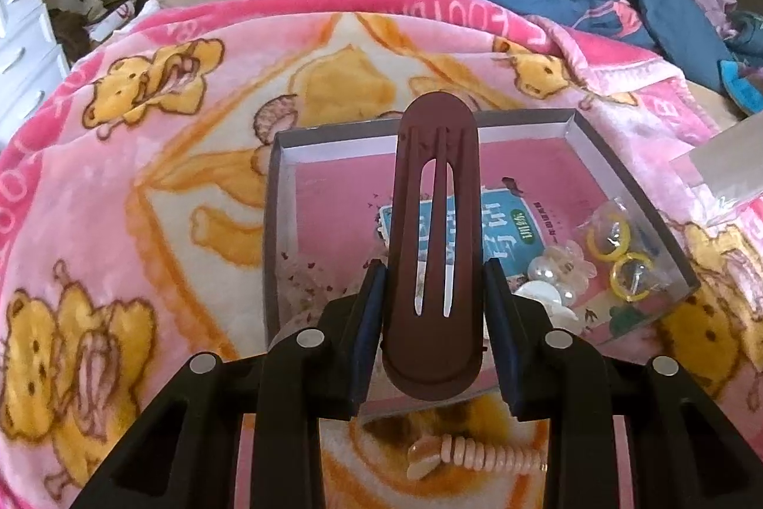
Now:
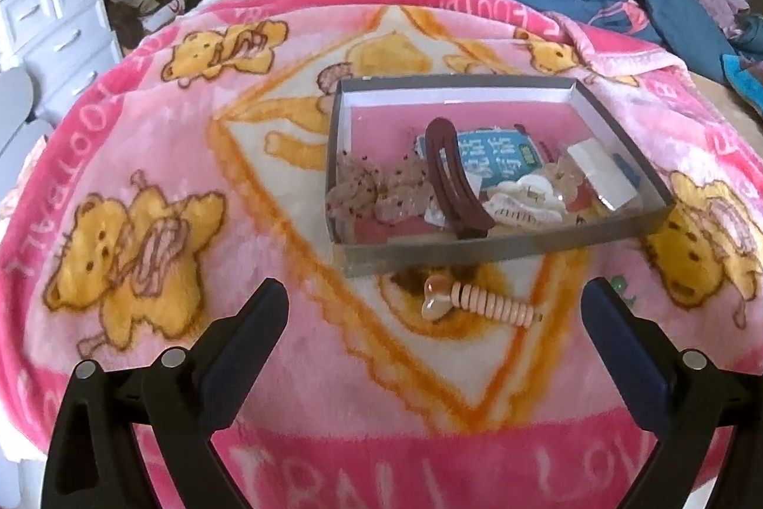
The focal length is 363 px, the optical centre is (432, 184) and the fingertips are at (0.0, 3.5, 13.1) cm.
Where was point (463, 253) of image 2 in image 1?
[451, 399]
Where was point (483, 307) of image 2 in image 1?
[480, 464]
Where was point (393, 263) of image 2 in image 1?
[364, 416]
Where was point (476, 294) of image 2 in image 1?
[471, 451]
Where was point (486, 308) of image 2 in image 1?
[485, 465]
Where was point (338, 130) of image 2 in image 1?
[277, 206]
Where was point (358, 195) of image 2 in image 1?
[308, 309]
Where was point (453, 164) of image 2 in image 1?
[430, 255]
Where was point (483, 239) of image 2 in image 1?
[476, 374]
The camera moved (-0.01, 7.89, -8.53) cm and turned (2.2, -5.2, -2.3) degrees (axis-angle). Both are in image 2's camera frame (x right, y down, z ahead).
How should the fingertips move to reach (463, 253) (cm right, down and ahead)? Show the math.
Match in image 1: (451, 399)
Lens distortion: too large to triangulate
Depth ≈ 25.6 cm
Right of the camera = (x − centre x) × depth / focal length = (463 − 432) × 25.6 / 363 = 2.2 cm
Down from the camera = (y − centre y) × depth / focal length = (253 − 184) × 25.6 / 363 = 4.9 cm
From the fingertips = (right, down, depth) − fingertips = (2.2, 4.9, 25.6) − (0.0, 3.5, 13.1) = (2.2, 1.4, 12.5) cm
Would the fingertips close on that exact spot? no
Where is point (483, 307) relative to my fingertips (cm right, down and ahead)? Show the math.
Match in image 1: (480, 464)
Lens distortion: too large to triangulate
Depth ≈ 23.0 cm
Right of the camera ≈ 3.4 cm
Down from the camera ≈ 8.2 cm
From the fingertips = (right, down, depth) − fingertips = (3.4, 8.2, 23.0) − (0.0, 3.5, 13.1) = (3.4, 4.7, 9.9) cm
Would the fingertips close on that exact spot? no
